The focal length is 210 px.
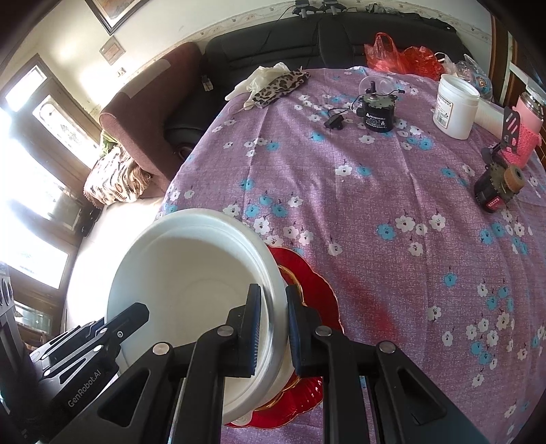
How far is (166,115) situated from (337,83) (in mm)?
1169

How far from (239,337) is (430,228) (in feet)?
0.847

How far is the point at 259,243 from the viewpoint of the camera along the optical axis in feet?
0.402

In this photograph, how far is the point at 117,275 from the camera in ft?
0.462

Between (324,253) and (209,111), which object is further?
(209,111)

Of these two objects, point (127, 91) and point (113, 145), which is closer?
point (127, 91)

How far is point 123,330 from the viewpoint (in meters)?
0.119

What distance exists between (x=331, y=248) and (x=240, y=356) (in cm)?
19.3

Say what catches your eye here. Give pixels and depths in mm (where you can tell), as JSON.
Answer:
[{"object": "geared motor", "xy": [498, 186]}, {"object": "red plate", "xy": [317, 293], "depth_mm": 181}, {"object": "white jar", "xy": [456, 106]}, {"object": "small black motor", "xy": [377, 114], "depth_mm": 266}, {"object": "pink jar", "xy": [527, 126]}]

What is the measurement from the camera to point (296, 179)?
295mm

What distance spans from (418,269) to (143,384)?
262 mm

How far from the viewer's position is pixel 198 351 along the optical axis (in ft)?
0.212

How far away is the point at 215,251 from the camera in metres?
0.157

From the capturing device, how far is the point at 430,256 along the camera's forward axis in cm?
19.7

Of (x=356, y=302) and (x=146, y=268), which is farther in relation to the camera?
(x=356, y=302)

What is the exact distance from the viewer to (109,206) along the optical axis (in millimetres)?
1924

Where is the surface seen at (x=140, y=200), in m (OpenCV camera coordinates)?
(-1.228, -0.335, 1.700)

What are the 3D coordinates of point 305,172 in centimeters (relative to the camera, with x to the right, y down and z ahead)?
(5.3, -9.3, 29.7)
